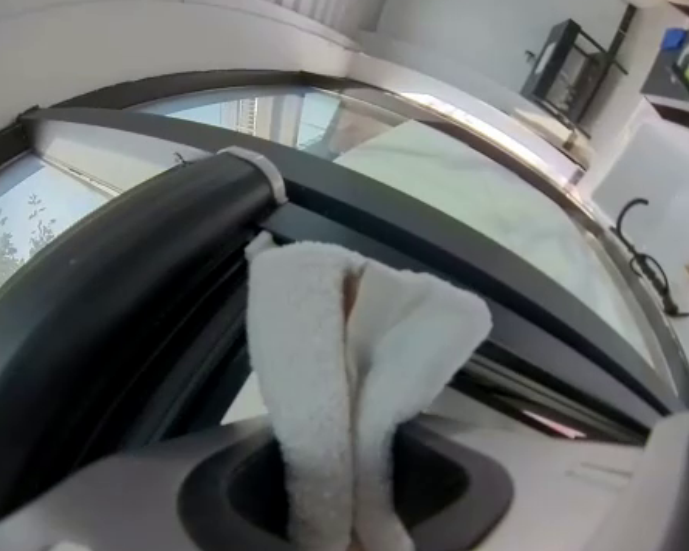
Input: Find the real distance, not the image one, between the surface at column 421, row 449 and the surface at column 273, row 375.
Output: 62 mm
Input: Estimate how far the surface at column 432, row 449 lies from the surface at column 462, row 324 in the physical scene.
Output: 51 mm
Input: Give me the range from the camera to the surface at column 322, row 468.
Output: 75 mm
